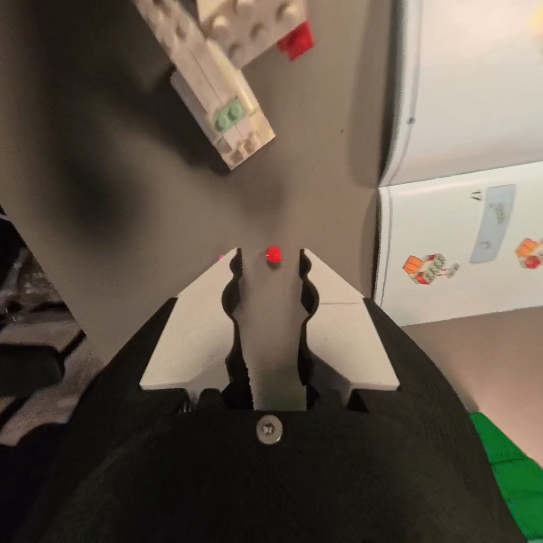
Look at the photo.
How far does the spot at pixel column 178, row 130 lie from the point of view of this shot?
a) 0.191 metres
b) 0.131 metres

b) 0.131 metres

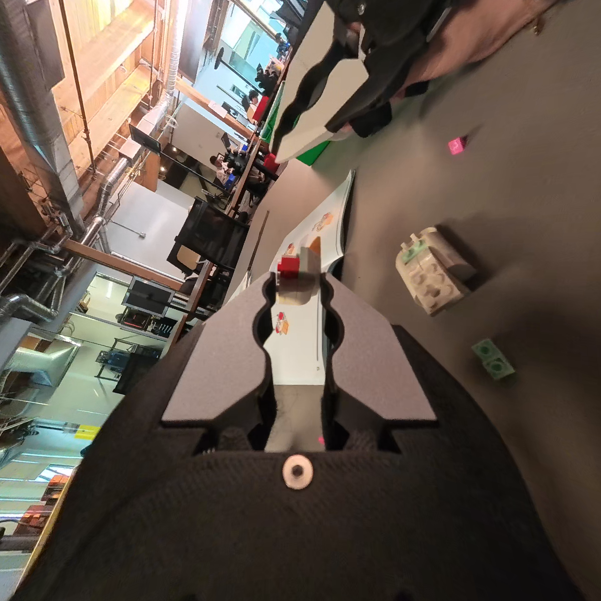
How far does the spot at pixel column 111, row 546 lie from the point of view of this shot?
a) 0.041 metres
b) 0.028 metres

a) 0.041 metres

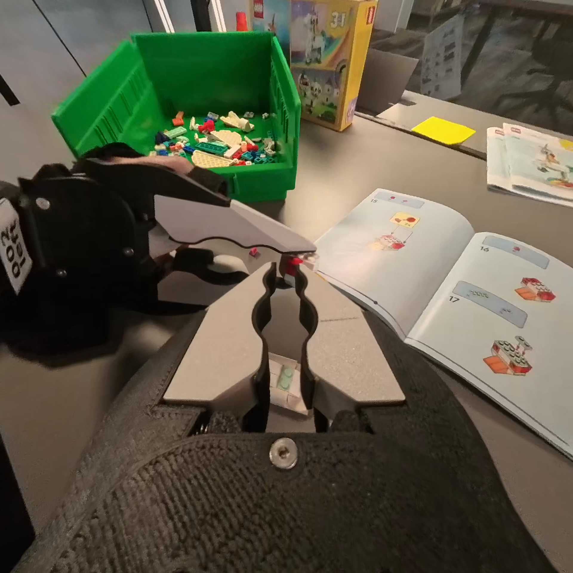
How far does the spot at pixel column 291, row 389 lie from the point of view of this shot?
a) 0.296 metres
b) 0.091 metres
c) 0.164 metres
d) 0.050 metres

c) 0.164 metres

